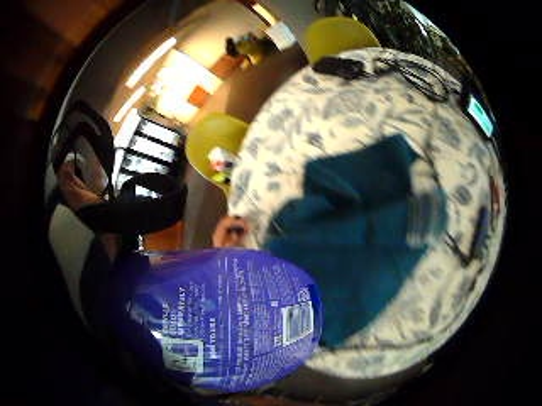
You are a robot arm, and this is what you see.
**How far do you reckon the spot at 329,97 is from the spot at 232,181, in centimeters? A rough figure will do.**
~35 centimeters

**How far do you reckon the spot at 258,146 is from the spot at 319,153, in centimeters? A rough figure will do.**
~18 centimeters

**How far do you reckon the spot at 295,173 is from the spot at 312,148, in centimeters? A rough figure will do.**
~6 centimeters

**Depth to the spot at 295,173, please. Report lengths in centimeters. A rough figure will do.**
~26 centimeters

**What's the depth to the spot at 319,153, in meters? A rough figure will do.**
~0.23 meters

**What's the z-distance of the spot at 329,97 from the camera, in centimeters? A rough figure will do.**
~24 centimeters

